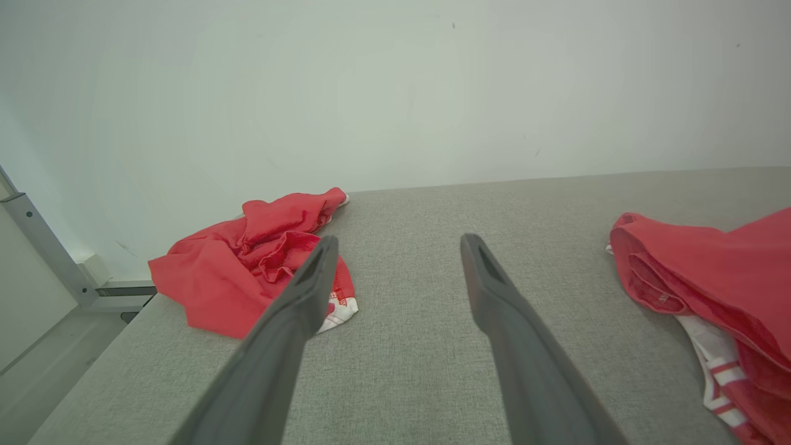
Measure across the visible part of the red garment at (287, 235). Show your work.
Actual span ≈ 23.7 cm
Edge pixels: (185, 307), (345, 195)
Span in pixels = sqrt((345 - 185)^2 + (307 - 195)^2) = 195 px
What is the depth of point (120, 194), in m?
0.70
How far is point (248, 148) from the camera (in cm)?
65.1
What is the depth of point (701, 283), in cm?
21.8
